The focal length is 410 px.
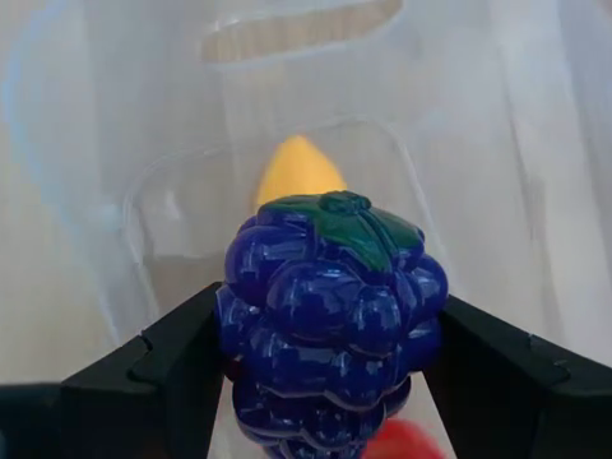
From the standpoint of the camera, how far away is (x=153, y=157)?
0.143 meters

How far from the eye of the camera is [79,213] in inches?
5.25

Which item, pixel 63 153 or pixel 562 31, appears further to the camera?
pixel 562 31

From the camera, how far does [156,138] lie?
0.144 meters

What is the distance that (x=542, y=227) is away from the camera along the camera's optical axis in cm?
19.6

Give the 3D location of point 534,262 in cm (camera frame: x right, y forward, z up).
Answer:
(10.5, 19.2, -1.5)

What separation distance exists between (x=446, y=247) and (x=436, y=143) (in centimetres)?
4.6

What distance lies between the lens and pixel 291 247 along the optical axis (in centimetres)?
8.2

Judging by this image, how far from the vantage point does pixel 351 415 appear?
0.264 feet

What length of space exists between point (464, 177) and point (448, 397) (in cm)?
12.0

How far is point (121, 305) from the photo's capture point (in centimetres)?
13.4

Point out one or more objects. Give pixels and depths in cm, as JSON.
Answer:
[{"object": "purple grapes", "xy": [327, 318], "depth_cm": 7.3}]

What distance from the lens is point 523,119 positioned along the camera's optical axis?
20.1 centimetres

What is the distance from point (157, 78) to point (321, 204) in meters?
0.094

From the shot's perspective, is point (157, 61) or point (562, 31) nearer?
point (157, 61)

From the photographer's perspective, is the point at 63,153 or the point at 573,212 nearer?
the point at 63,153

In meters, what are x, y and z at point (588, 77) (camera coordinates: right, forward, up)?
(0.146, 0.218, 0.079)

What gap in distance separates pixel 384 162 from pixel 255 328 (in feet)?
0.372
